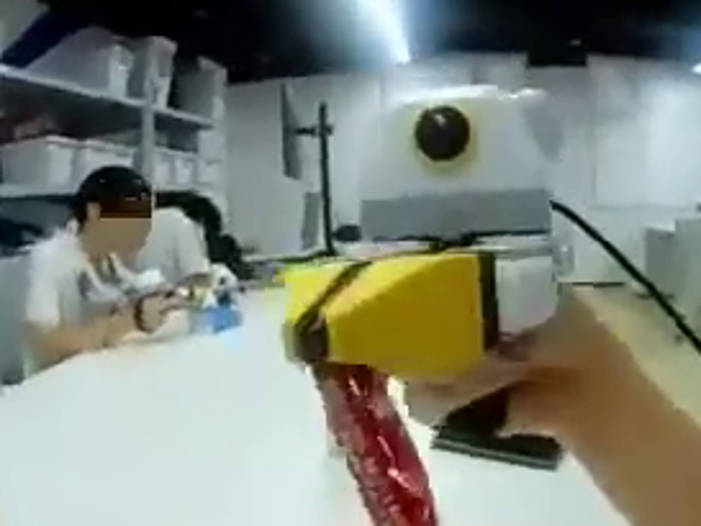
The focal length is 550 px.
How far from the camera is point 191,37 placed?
425.2 cm

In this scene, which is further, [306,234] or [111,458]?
[306,234]

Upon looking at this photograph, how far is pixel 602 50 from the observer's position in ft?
15.032

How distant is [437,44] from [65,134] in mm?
3434

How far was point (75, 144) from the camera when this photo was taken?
8.842 ft

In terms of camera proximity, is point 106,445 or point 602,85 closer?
point 106,445

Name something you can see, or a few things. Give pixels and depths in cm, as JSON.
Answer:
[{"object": "white bench", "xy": [163, 488], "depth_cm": 59.3}]

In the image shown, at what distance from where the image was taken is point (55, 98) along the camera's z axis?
2680mm

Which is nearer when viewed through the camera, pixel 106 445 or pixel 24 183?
pixel 106 445

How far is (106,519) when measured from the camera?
51.8 centimetres

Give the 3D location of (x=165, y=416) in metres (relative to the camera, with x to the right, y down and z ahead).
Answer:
(-0.308, 0.242, 0.827)

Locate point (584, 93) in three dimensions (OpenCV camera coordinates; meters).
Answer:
(2.124, -1.624, 4.596)

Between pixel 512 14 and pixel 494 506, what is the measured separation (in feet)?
14.167

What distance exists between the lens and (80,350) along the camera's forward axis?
124.8 cm

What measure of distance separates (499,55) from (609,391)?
17.257 ft

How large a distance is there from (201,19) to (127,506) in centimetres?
410.9

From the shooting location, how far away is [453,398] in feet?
0.747

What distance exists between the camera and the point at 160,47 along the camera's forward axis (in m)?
3.628
